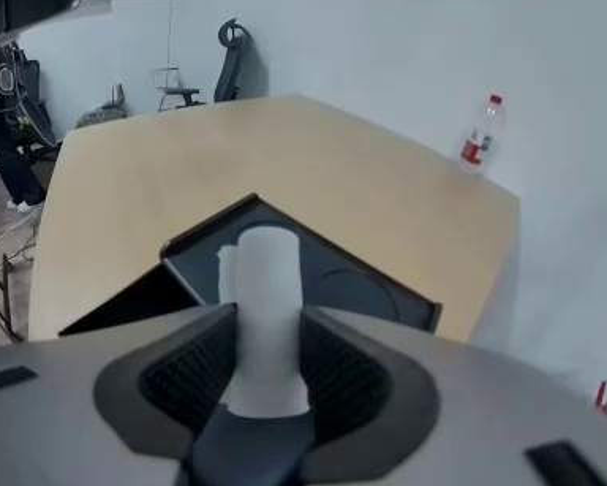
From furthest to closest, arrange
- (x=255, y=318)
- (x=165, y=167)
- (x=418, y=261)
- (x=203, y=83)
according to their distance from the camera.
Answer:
1. (x=203, y=83)
2. (x=165, y=167)
3. (x=418, y=261)
4. (x=255, y=318)

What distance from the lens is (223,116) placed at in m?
0.717

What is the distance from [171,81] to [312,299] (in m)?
2.760

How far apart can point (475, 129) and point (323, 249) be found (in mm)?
634

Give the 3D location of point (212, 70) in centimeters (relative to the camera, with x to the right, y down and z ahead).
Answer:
(-68.9, -131.4, 144.4)

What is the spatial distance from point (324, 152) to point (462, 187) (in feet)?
1.244

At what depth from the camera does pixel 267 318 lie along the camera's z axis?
109 millimetres

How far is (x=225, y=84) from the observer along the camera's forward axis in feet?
3.812

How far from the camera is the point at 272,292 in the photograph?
0.365ft

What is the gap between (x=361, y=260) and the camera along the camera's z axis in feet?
0.851

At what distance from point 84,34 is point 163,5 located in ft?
2.777

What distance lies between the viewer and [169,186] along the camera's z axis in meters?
0.422

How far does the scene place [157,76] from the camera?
1.796 metres

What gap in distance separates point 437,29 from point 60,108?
313.3 centimetres

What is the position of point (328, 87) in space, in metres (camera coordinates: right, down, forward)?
(0.123, -0.663, 0.899)

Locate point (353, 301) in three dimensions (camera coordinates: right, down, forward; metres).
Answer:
(0.048, 0.057, 0.235)

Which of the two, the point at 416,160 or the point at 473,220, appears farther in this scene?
the point at 416,160

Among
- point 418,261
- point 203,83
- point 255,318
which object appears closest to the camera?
point 255,318

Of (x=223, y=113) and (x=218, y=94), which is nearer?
(x=223, y=113)

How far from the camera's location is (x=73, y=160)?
1.404 ft

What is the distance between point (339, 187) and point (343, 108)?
0.604 m

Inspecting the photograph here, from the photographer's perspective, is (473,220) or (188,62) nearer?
(473,220)

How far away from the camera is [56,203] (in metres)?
0.329
